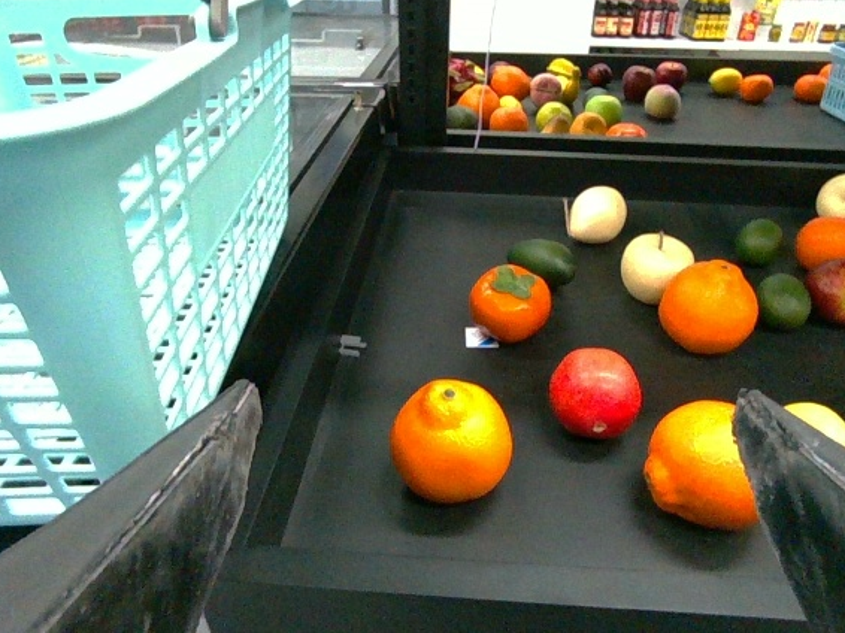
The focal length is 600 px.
Question: In relation to the red apple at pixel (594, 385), is the teal basket at pixel (73, 290) right or left in the image?
Answer: left

Question: When the teal basket at pixel (73, 290) is moved over to the red apple, does it end up farther from the camera or closer to it?
Answer: farther

Question: The teal basket at pixel (73, 290) is the goal: which vertical direction on screen gets the red apple there?
Answer: up

